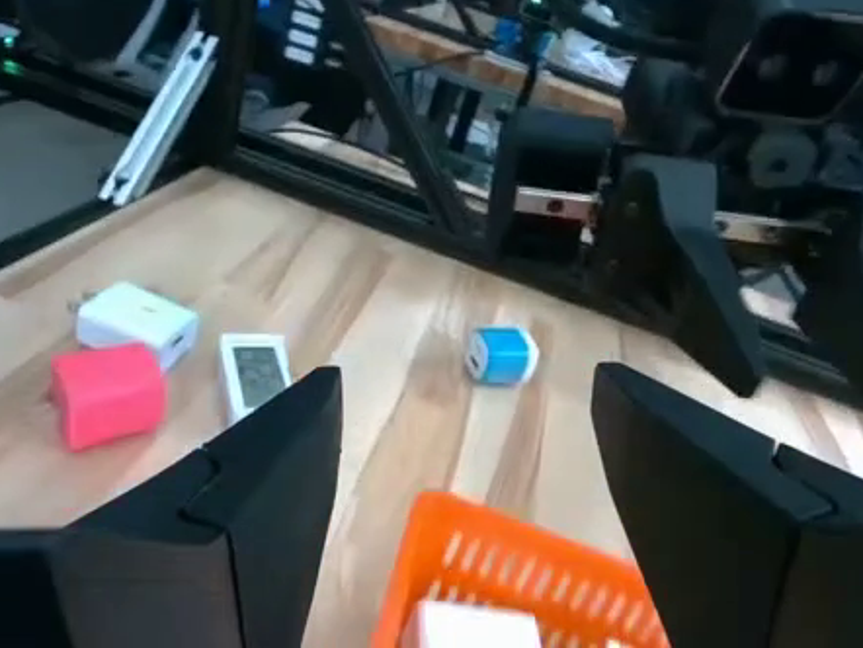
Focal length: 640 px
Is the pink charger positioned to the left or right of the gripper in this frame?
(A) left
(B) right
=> (A) left
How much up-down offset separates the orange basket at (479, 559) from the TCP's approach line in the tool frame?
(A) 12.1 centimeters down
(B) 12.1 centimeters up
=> (A) 12.1 centimeters down
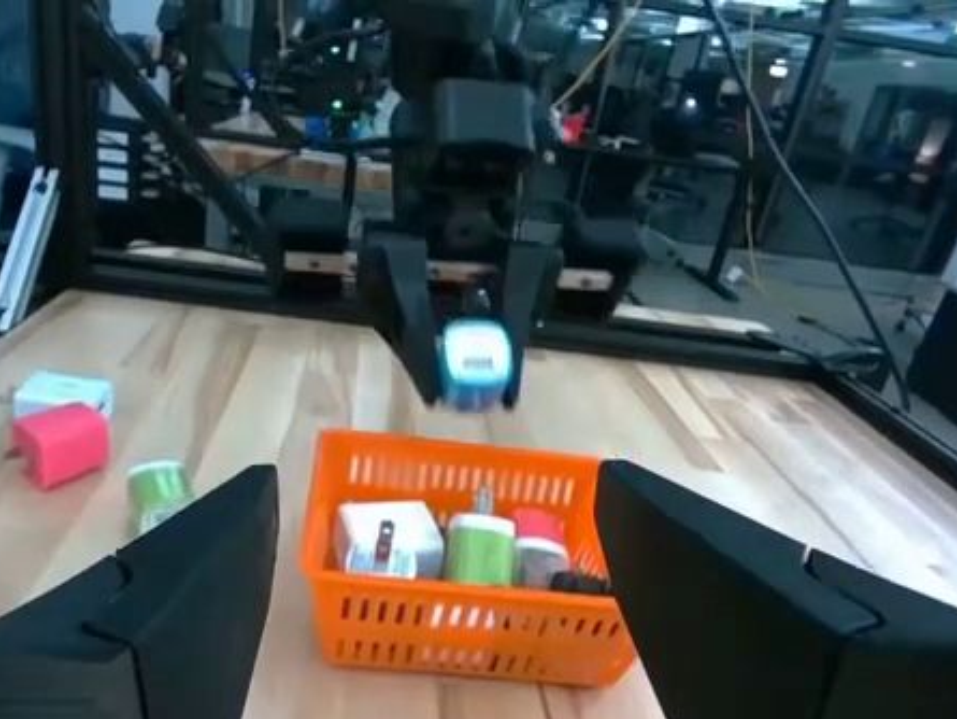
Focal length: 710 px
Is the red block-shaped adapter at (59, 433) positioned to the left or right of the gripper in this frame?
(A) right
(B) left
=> (B) left
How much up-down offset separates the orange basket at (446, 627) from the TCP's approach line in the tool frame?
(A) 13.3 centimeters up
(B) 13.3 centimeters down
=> (B) 13.3 centimeters down
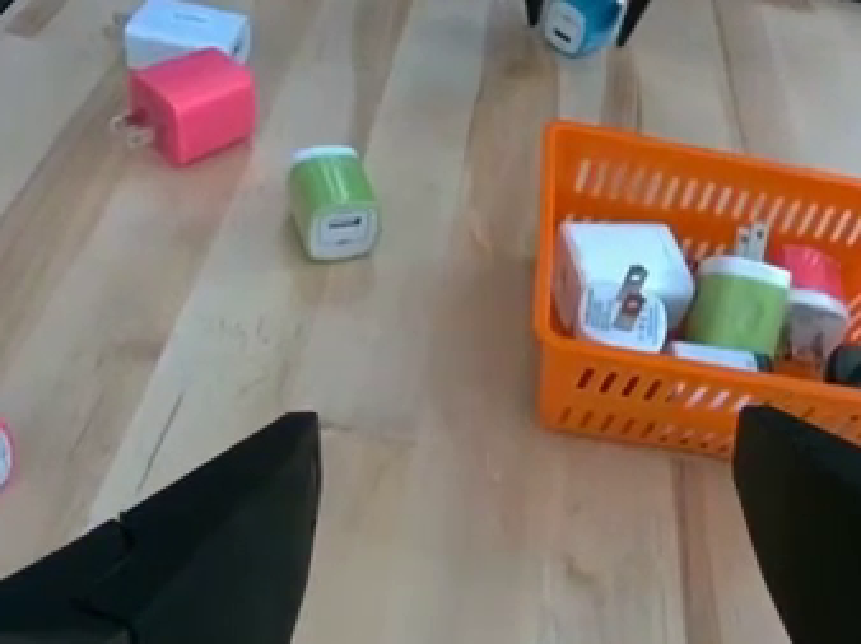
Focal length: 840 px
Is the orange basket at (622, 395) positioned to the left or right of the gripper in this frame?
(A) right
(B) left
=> (A) right
